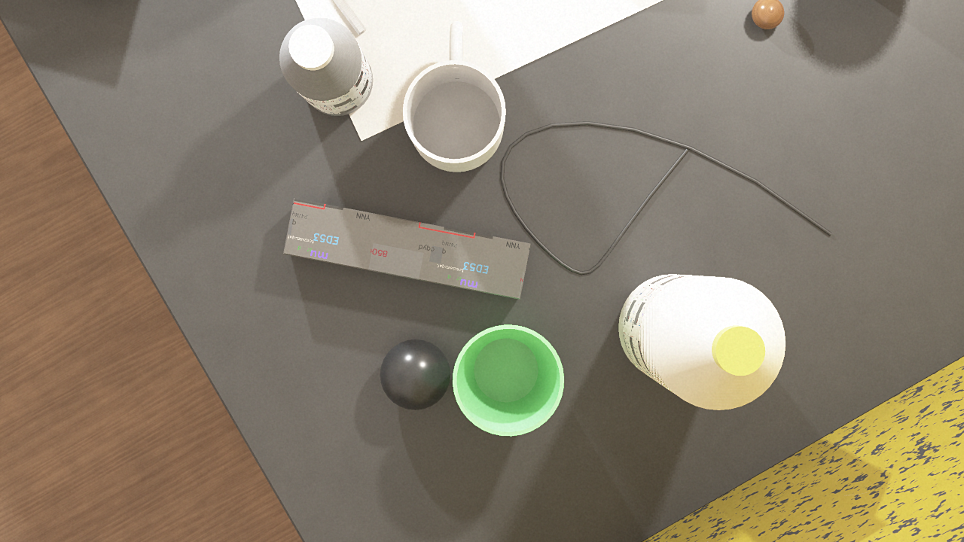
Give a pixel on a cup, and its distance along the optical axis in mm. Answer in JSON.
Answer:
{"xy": [508, 380], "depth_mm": 1166}

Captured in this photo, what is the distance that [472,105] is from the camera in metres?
1.164

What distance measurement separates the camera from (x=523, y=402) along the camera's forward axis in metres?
1.149

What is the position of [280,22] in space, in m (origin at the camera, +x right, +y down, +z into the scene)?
(-0.166, -0.204, 1.169)

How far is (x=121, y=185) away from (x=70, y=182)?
0.691 meters

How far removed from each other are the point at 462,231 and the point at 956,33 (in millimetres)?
441

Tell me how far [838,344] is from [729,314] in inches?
12.22

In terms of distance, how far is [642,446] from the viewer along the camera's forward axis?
1171 millimetres

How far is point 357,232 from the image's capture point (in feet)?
3.697

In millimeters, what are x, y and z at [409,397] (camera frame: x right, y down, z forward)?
(-57, 99, 1119)

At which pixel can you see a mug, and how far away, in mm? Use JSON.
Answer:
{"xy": [455, 111], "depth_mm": 1164}

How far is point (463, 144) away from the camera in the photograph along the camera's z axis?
3.818ft

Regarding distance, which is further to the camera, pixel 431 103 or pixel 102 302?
pixel 102 302

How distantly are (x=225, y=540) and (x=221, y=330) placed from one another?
28.54 inches

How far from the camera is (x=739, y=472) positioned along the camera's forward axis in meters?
1.171

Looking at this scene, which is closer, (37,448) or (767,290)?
(767,290)

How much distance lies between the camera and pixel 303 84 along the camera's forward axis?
1028mm

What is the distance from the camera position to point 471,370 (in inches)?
45.15
